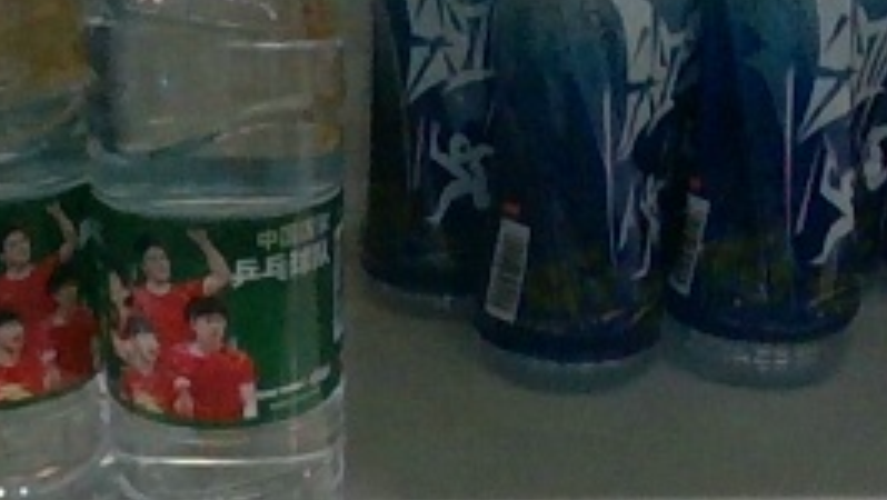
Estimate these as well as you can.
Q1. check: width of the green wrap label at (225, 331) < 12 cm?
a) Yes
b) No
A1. a

